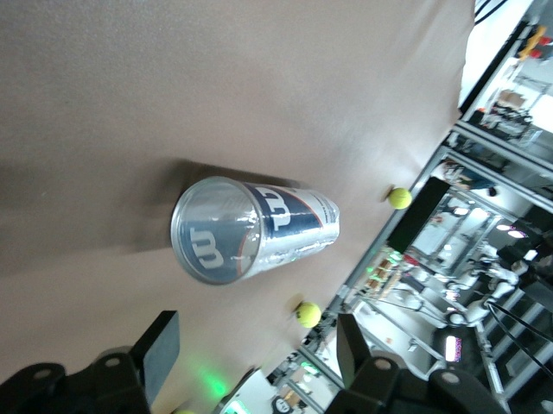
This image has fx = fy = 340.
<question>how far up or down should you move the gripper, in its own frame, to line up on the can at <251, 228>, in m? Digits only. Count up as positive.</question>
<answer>0.041</answer>
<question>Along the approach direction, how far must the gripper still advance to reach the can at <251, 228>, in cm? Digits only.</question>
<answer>8.9</answer>
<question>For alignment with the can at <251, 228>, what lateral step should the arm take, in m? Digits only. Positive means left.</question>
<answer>0.011</answer>
